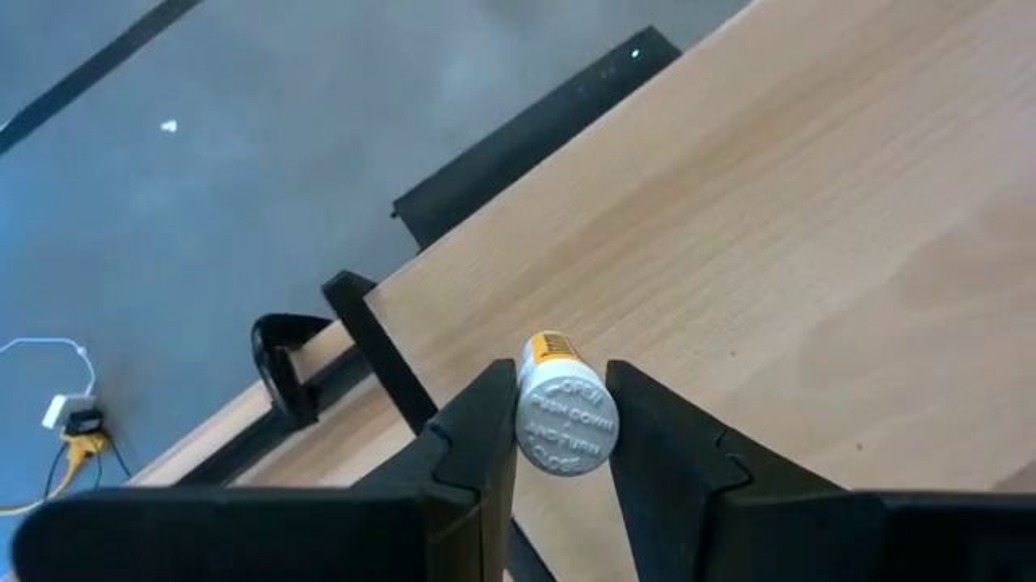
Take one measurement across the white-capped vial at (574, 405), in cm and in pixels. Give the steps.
Real span ≈ 1.7 cm
Endpoints: (518, 401), (615, 408)
Span in the image = √((615 − 518)² + (408 − 401)²) = 97 px
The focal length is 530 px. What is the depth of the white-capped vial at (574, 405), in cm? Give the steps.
Depth = focal length × real span ÷ span in the image = 530 × 1.7 ÷ 97 = 9.3 cm
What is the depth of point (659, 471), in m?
0.07
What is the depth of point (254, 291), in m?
1.25
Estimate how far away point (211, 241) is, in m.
1.28
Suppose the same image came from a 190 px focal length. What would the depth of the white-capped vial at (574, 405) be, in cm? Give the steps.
Depth = focal length × real span ÷ span in the image = 190 × 1.7 ÷ 97 = 3.3 cm
